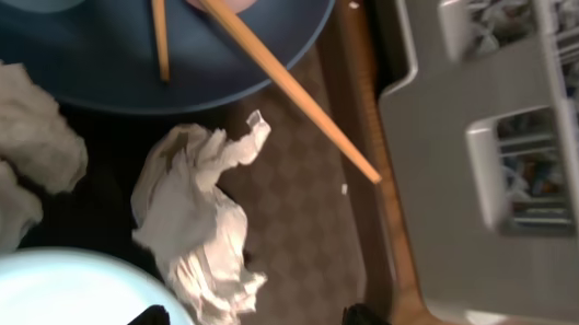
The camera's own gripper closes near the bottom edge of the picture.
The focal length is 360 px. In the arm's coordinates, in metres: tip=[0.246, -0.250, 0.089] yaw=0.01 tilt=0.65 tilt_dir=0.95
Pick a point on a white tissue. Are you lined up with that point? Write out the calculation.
White tissue: pixel (213, 271)
Where the gripper would land if it went straight down: (190, 282)
Gap right in the picture ≈ 0.011 m
Gap up in the picture ≈ 0.004 m
Picture right, in the arm's axes = (cos(yaw), sin(yaw)) = (cos(0.01), sin(0.01)) = (1.000, 0.010)
Picture up, in the arm's axes = (-sin(yaw), cos(yaw)) = (-0.010, 1.000)
Move = gap right × picture right + gap up × picture up = 0.011 × (1.000, 0.010) + 0.004 × (-0.010, 1.000) = (0.011, 0.004) m
New position = tip + move = (0.246, -0.250) + (0.011, 0.004) = (0.257, -0.246) m
Distance to move = √(0.011² + 0.004²) = 0.012 m
Lined up (within 0.02 m)? 0.012 < 0.02, so yes
